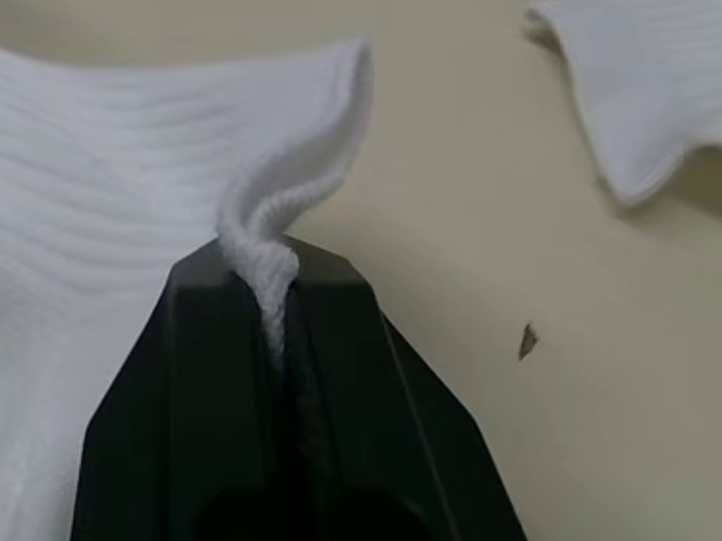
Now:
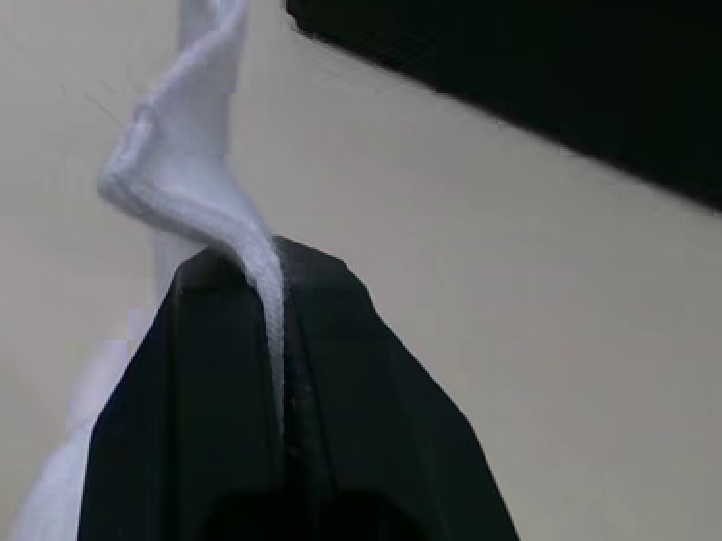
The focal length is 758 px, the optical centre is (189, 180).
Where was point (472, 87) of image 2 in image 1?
out of view
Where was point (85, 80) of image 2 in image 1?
out of view
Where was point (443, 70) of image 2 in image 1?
out of view
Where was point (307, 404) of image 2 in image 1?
on the gripper
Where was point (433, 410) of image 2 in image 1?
on the gripper
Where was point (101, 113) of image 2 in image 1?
out of view
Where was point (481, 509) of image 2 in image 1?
on the gripper
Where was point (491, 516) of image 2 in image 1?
on the gripper
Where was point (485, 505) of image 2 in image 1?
on the gripper
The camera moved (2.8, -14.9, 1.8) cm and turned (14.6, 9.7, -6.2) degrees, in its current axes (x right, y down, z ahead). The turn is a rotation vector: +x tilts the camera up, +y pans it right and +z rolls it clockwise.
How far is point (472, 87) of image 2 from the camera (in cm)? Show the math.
Same point in image 1: out of view, so can't triangulate
Depth by eye ≈ 47.9 cm
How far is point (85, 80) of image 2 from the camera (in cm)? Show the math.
Same point in image 1: out of view, so can't triangulate
Depth by eye ≈ 48.9 cm
